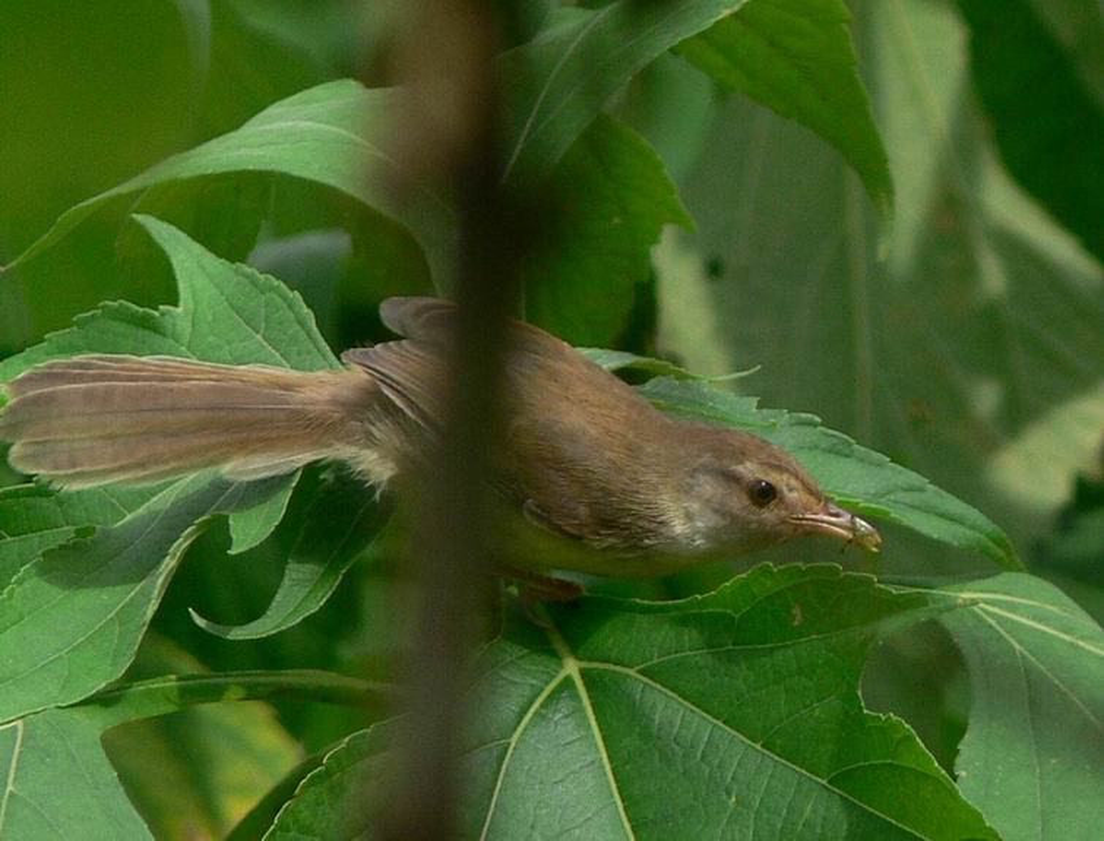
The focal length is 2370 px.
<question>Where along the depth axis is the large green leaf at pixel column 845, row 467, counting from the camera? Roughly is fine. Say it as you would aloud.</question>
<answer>thirty-five centimetres</answer>
